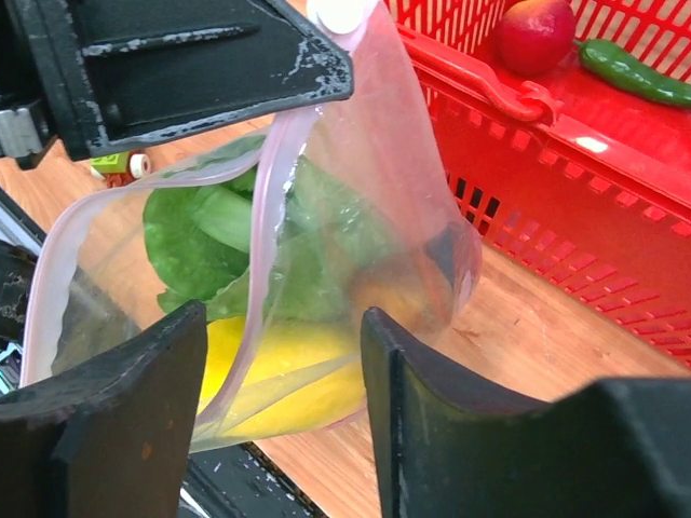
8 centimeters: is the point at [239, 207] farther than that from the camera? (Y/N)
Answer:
Y
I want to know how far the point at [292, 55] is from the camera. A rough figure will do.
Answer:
The camera is 13 centimeters from the point at [292, 55].
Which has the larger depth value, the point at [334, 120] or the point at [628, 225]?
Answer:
Probably the point at [628, 225].
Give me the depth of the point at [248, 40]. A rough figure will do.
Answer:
The point at [248, 40] sits about 13 centimeters away.
